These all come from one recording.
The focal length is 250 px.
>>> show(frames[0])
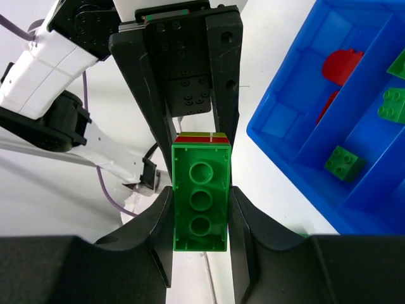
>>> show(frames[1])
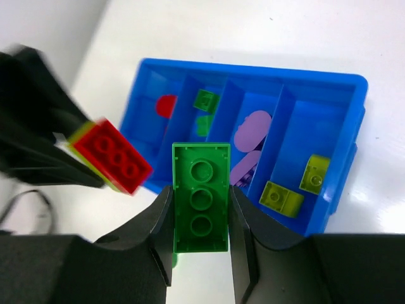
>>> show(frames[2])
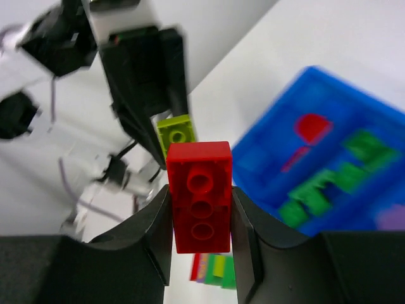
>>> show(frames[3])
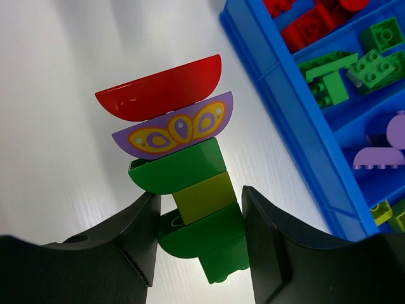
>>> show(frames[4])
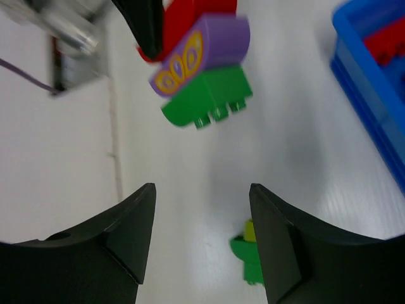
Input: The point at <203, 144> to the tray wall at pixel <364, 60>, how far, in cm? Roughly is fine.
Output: Measured in 3D, the distance from the point at <203, 144> to the tray wall at pixel <364, 60> is 19 cm.
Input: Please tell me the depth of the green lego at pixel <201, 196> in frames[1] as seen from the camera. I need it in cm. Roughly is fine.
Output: Relative to the camera, the green lego at pixel <201, 196> in frames[1] sits at a depth of 13 cm.
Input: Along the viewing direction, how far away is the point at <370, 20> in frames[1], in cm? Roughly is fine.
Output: The distance between the lens and the point at <370, 20> in frames[1] is 31 cm.
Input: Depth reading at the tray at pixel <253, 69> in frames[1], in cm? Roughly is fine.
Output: The depth of the tray at pixel <253, 69> in frames[1] is 30 cm.
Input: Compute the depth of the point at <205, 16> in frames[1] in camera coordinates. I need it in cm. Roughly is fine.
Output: The point at <205, 16> in frames[1] is at a depth of 47 cm.
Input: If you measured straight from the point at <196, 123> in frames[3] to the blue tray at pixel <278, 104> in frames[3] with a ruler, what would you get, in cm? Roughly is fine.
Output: A string stretched from the point at <196, 123> in frames[3] to the blue tray at pixel <278, 104> in frames[3] would measure 16 cm.
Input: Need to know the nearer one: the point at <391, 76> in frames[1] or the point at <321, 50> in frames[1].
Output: Depth-wise, of the point at <391, 76> in frames[1] and the point at <321, 50> in frames[1], the nearer is the point at <391, 76> in frames[1].
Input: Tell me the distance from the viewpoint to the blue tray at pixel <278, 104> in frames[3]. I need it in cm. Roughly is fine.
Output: Along the camera's viewing axis, the blue tray at pixel <278, 104> in frames[3] is 26 cm out.
